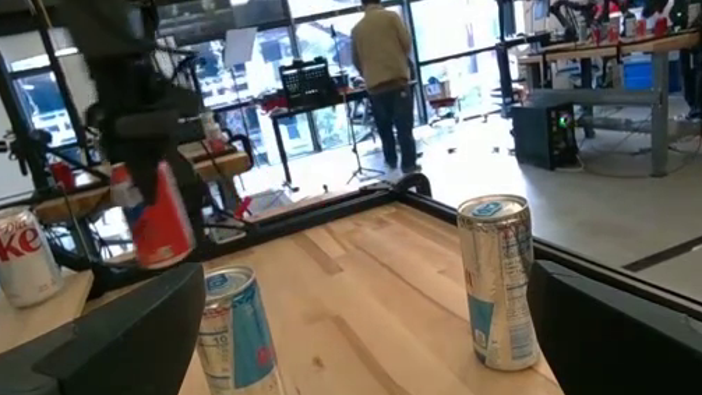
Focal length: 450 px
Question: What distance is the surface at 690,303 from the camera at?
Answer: 37.9 cm

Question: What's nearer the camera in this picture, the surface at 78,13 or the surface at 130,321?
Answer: the surface at 130,321

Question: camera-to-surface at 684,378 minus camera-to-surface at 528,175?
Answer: -340.0 cm

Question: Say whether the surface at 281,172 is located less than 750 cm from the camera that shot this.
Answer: yes

